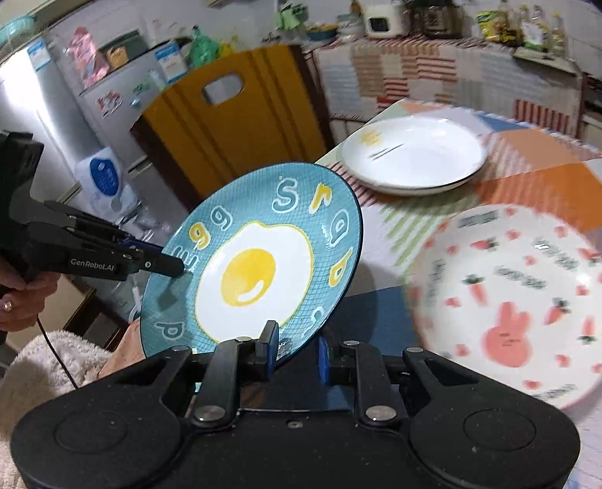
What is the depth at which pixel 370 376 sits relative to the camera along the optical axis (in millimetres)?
72

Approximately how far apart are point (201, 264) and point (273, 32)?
7.563 ft

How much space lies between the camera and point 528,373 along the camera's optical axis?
6.07 inches

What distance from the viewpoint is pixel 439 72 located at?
3.334 ft

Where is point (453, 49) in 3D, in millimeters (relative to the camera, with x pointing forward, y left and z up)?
(885, -633, 825)

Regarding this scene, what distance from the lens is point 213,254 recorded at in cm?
23.9

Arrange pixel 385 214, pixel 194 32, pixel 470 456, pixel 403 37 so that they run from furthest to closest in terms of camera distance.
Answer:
1. pixel 194 32
2. pixel 403 37
3. pixel 385 214
4. pixel 470 456

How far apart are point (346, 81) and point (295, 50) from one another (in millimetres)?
987

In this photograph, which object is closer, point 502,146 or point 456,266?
point 456,266

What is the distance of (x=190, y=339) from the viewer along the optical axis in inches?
7.42

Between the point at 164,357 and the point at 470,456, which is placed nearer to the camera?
the point at 470,456

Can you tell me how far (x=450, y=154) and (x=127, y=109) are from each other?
1.159 metres

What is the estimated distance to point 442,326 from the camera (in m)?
0.208

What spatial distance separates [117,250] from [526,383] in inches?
12.37

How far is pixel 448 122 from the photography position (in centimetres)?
38.5

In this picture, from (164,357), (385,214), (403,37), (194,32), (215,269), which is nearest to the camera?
(164,357)

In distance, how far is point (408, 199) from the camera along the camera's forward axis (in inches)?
13.53

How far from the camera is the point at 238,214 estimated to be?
24.4 centimetres

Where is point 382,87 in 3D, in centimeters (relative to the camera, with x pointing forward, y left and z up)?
(127.6, -41.0, 79.8)

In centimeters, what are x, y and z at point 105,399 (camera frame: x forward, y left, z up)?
(5.0, 4.7, -3.6)

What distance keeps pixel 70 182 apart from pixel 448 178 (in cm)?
171.1

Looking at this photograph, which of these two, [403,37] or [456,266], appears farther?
[403,37]

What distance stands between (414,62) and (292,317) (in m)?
1.356
